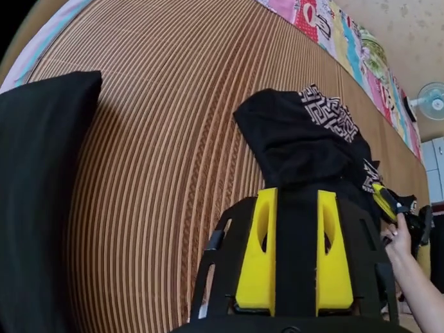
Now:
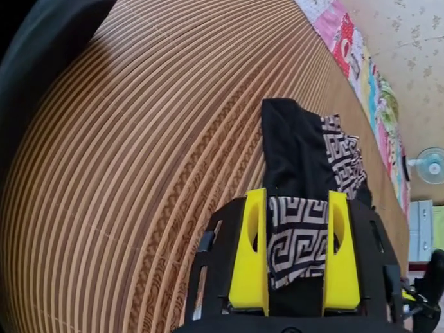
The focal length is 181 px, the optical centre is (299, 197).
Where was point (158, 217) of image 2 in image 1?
[186, 202]
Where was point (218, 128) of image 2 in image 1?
[209, 129]
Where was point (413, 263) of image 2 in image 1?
[437, 204]
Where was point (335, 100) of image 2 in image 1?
[308, 68]
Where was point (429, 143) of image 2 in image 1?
[427, 80]
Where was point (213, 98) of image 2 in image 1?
[199, 109]
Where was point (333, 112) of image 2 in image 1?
[309, 81]
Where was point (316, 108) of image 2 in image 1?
[291, 84]
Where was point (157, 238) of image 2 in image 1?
[189, 215]
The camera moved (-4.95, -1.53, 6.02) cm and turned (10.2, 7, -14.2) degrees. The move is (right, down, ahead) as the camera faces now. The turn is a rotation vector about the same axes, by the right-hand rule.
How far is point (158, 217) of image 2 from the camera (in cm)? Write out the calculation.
Match in image 1: (186, 202)
Lens distortion: too large to triangulate
Estimated depth ~ 12.4 cm
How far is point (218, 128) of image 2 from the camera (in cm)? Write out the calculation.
Match in image 1: (209, 129)
Lens distortion: too large to triangulate
Estimated depth ~ 17.7 cm
